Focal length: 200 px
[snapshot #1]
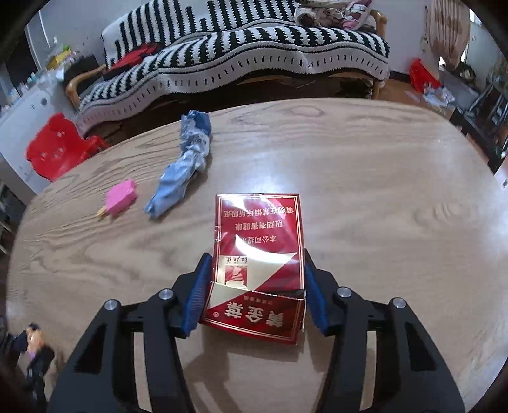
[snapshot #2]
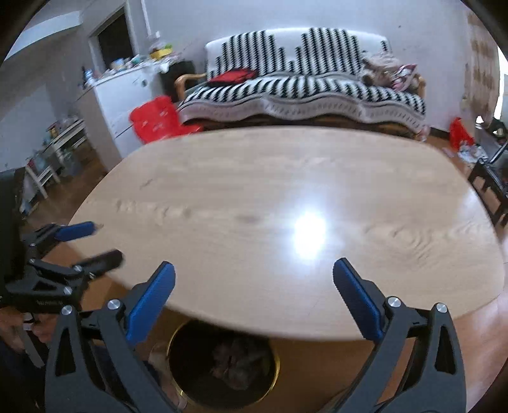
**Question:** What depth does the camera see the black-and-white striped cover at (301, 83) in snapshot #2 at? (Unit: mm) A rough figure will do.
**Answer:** I'd say 970 millimeters.

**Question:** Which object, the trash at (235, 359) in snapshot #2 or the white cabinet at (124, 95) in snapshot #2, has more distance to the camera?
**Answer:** The white cabinet, by depth.

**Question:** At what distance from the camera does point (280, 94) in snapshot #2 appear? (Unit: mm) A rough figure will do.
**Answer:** Roughly 969 millimeters from the viewpoint.

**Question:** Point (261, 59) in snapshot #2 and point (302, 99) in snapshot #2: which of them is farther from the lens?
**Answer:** Point (261, 59) in snapshot #2 is farther.

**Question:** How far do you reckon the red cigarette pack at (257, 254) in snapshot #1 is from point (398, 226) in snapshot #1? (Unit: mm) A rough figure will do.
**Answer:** Close to 118 millimeters.

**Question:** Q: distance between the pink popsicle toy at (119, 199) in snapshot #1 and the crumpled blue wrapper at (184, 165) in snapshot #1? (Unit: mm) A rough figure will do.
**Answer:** Estimated: 88 millimeters.

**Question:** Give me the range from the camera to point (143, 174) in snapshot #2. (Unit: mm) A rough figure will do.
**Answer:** It's about 501 millimeters away.

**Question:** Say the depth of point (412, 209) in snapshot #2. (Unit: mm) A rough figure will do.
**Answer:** Its depth is about 268 millimeters.

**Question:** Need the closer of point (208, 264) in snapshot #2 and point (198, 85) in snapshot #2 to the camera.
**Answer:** Point (208, 264) in snapshot #2 is closest.

